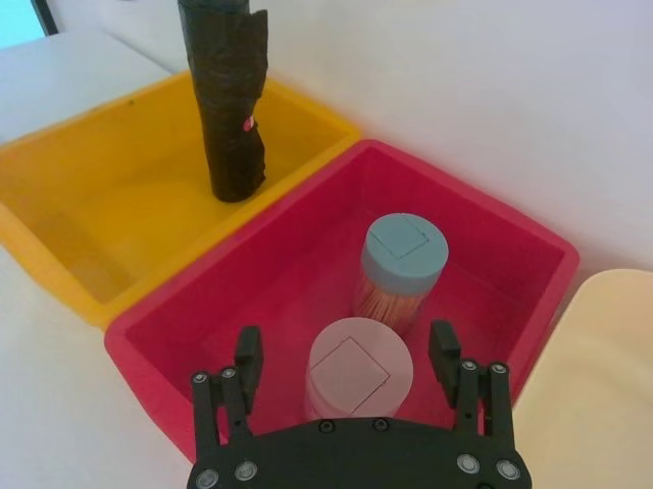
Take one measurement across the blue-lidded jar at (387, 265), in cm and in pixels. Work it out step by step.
Real size ≈ 4.6 cm
Endpoints: (361, 254), (434, 286)
Apparent size = √((434 - 361)² + (286 - 254)²) = 80 px
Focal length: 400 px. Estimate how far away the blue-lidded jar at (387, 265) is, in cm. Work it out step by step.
Distance = focal length × real size / apparent size = 400 × 4.6 / 80 = 23.0 cm
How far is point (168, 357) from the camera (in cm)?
24.5
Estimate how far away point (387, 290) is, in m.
0.23
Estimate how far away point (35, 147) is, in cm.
29.8
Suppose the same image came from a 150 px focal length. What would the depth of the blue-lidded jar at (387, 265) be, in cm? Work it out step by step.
Distance = focal length × real size / apparent size = 150 × 4.6 / 80 = 8.6 cm
